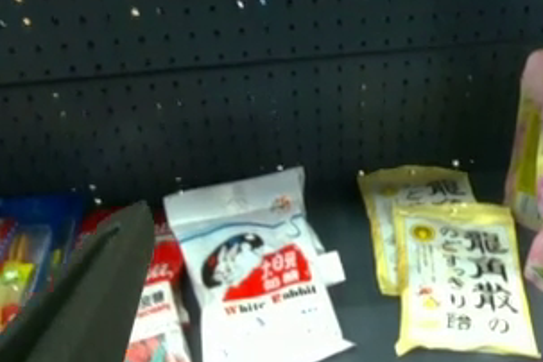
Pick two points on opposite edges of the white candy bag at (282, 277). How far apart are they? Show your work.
Real size ≈ 13.5 cm
Edge pixels: (198, 296), (337, 266)
Size in the image = √((337 − 198)² + (296 − 266)²) = 142 px
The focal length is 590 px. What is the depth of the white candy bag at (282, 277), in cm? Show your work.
Distance from the camera = focal length × real size / size in the image = 590 × 13.5 / 142 = 56.1 cm
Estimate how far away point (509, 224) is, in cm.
62.9
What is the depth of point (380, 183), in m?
0.687
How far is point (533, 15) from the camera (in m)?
0.609
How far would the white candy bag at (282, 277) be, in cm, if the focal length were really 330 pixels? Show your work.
Distance from the camera = focal length × real size / size in the image = 330 × 13.5 / 142 = 31.4 cm
